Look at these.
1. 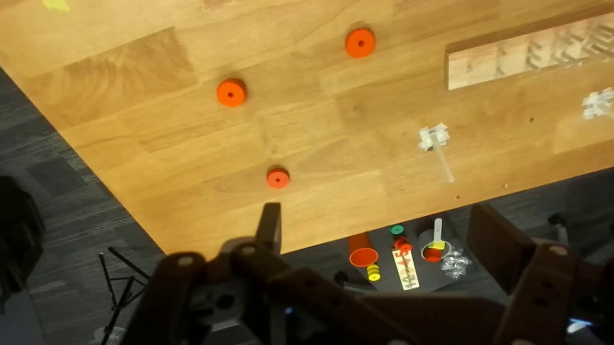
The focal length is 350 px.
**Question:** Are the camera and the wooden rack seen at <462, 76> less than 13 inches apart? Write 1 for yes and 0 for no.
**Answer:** 0

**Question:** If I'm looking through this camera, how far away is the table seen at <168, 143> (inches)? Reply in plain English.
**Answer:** I'd estimate 20.9 inches.

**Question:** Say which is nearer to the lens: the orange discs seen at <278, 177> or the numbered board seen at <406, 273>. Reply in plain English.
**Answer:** The nearer one is the orange discs.

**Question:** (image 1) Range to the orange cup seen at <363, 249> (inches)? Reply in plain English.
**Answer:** I'd estimate 38.4 inches.

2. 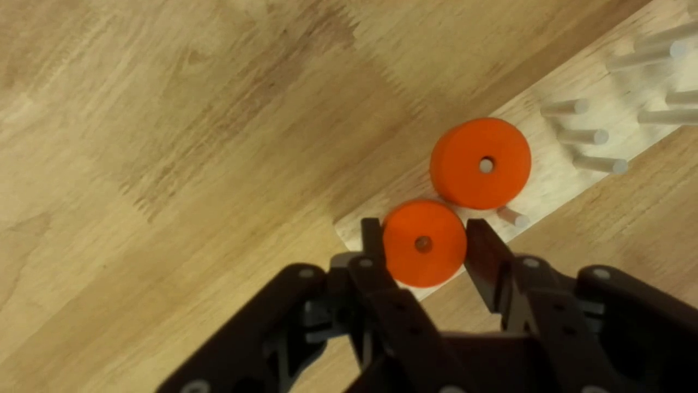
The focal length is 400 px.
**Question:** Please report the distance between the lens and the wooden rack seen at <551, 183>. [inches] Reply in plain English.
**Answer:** 7.4 inches or so.

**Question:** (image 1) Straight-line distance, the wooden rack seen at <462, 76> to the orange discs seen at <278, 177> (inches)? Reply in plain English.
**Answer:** Just about 12.2 inches.

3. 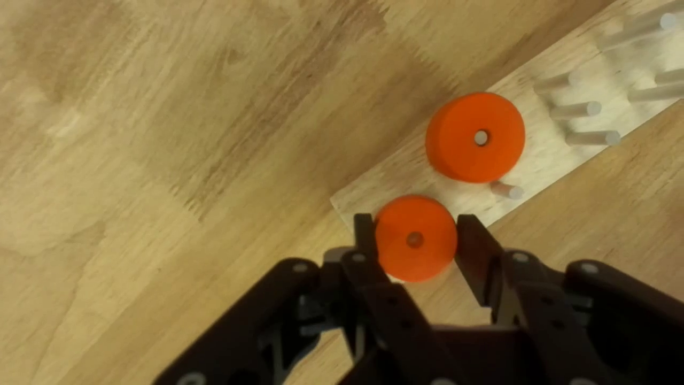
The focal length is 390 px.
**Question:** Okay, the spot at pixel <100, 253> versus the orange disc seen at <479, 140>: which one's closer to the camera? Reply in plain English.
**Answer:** The orange disc seen at <479, 140> is nearer.

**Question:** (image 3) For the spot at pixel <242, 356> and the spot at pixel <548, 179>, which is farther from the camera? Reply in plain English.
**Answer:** The spot at pixel <548, 179>, it's more distant.

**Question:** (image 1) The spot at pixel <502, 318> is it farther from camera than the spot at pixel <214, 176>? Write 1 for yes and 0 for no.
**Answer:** 0

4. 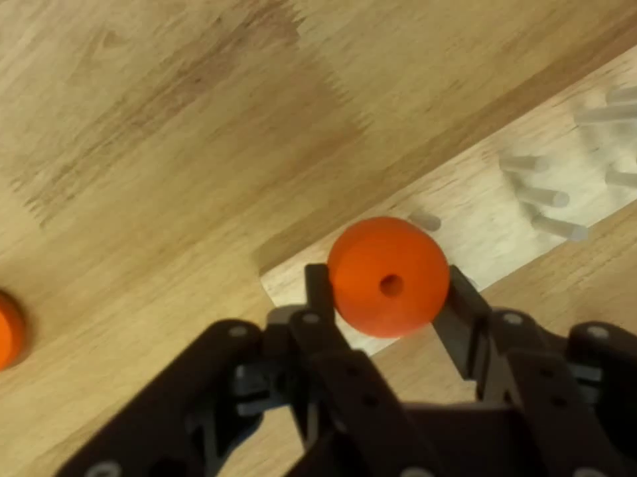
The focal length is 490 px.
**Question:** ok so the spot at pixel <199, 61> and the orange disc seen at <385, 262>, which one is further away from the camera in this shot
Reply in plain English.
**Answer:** Probably the spot at pixel <199, 61>.

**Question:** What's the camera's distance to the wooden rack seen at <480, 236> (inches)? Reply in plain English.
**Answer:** Close to 7.8 inches.

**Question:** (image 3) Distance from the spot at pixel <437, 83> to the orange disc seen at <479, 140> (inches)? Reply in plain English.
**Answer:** approx 1.7 inches

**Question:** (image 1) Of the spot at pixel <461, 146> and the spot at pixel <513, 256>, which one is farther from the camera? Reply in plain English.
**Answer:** It's the spot at pixel <461, 146>.

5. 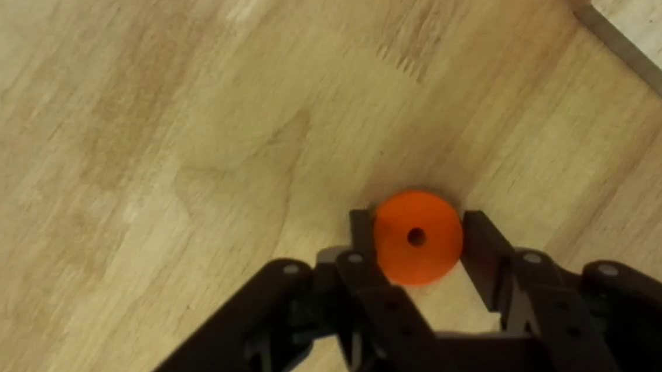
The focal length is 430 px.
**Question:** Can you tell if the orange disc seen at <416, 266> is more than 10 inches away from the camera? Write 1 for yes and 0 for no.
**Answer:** 0

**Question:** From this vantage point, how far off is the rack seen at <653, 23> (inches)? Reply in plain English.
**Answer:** I'd estimate 6.1 inches.

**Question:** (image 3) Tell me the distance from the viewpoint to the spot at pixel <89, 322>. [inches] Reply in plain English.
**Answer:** Maybe 7.8 inches.

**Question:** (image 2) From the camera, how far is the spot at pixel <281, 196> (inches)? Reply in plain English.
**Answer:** The camera is 7.5 inches from the spot at pixel <281, 196>.

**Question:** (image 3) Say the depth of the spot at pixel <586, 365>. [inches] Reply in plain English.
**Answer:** That's 2.9 inches.

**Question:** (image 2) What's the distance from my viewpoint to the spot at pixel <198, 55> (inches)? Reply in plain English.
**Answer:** It's 7.1 inches away.

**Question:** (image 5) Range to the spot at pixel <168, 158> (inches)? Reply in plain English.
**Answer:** Looks like 7.2 inches.

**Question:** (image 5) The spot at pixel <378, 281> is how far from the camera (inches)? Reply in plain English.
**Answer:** About 4.4 inches from the camera.

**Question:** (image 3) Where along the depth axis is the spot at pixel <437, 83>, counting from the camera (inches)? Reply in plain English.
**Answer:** Somewhere near 7.4 inches.

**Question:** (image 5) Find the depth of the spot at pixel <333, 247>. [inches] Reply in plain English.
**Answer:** 6.5 inches or so.

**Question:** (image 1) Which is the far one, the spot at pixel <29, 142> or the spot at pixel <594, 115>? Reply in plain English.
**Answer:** That would be the spot at pixel <29, 142>.

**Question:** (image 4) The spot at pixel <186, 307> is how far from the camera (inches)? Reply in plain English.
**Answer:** It's 8.1 inches away.

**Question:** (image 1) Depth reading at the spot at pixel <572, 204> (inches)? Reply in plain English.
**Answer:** 66.4 inches.

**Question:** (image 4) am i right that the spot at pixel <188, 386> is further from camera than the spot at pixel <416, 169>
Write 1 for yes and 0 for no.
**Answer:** 0

